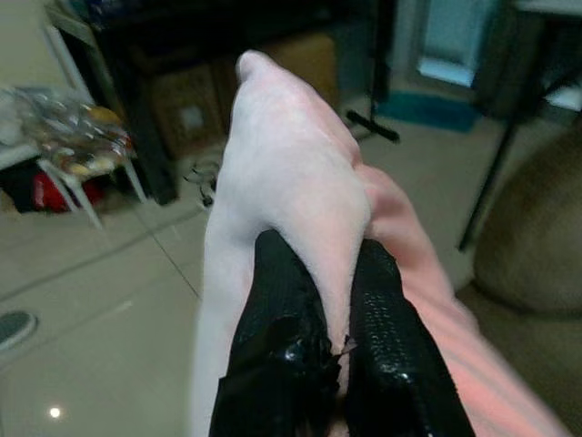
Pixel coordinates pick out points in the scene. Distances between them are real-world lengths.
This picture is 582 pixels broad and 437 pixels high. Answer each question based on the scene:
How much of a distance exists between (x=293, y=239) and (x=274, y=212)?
0.040 feet

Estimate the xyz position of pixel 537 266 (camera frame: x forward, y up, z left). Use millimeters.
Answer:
(539, -73, -357)

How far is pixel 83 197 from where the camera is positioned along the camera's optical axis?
1295 mm

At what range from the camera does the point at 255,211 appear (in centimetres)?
9.2

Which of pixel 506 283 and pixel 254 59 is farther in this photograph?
pixel 506 283

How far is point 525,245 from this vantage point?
533 mm

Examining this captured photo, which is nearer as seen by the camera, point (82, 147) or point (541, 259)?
point (541, 259)

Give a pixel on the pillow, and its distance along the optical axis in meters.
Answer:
[291,191], 0.081 meters

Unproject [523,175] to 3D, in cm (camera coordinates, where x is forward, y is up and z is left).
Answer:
(53.8, 6.0, -33.6)

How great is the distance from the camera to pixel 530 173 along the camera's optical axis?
0.531 m

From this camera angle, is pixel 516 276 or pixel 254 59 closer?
pixel 254 59

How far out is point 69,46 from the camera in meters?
1.384

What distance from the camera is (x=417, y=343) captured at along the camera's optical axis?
57mm

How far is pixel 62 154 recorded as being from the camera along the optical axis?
120.4 centimetres

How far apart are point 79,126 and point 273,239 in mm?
1323

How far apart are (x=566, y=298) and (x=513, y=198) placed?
175 millimetres

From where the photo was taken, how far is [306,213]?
0.073 metres

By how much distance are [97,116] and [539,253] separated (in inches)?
51.83
